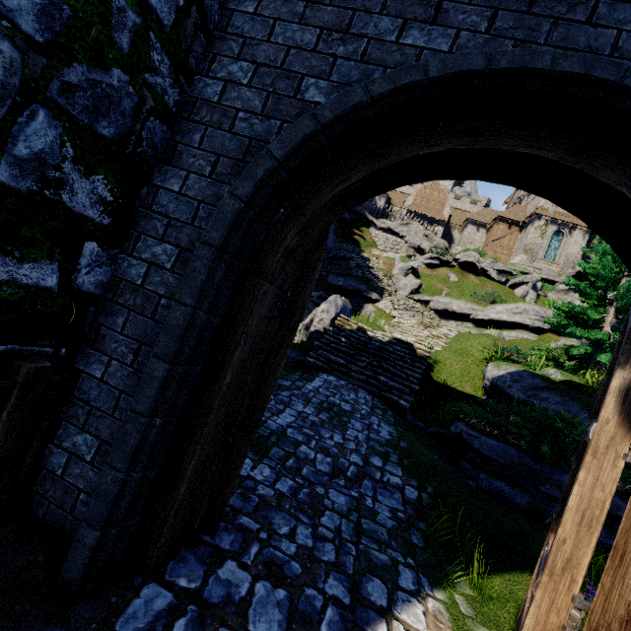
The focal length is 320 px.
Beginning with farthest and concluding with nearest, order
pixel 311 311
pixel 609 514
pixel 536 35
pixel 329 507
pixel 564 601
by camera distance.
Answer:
pixel 311 311 > pixel 609 514 > pixel 329 507 > pixel 564 601 > pixel 536 35

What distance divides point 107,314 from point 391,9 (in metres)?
2.96

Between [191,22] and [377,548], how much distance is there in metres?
5.02

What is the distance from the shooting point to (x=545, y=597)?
7.26 ft

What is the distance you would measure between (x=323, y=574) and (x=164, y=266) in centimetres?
294

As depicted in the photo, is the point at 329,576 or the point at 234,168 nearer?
the point at 234,168

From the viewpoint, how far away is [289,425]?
18.9 feet

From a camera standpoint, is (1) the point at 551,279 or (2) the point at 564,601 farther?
(1) the point at 551,279

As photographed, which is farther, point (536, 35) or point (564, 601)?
point (564, 601)

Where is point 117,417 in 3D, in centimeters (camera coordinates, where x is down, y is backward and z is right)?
(72, -223, -140)

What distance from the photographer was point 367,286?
22.6 meters

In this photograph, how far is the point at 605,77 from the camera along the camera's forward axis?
5.46 feet

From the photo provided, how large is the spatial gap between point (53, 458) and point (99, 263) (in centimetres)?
145

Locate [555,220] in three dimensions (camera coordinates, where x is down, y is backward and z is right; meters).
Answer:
(-11.13, -36.91, 28.08)

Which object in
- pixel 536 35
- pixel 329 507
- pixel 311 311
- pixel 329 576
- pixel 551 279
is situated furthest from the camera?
pixel 551 279

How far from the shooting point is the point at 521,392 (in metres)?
9.77

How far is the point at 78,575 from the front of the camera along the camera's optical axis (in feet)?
6.15

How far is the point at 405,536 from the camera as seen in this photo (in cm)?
392

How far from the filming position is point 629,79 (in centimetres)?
165

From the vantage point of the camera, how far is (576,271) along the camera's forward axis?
32.2 m

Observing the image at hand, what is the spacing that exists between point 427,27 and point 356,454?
558 cm

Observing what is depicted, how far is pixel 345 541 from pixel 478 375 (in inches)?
455

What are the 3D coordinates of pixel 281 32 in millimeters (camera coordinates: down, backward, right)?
(-2086, -2322, -250)
